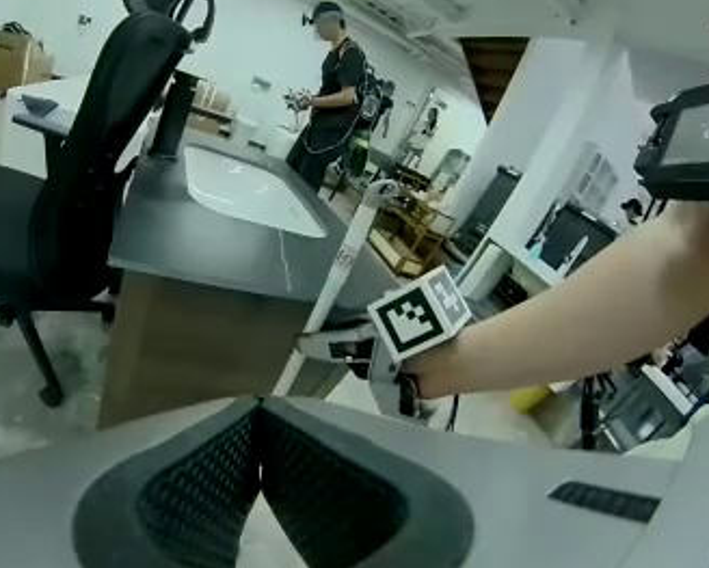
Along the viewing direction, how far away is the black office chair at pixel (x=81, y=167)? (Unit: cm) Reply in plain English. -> 39.8 centimetres.
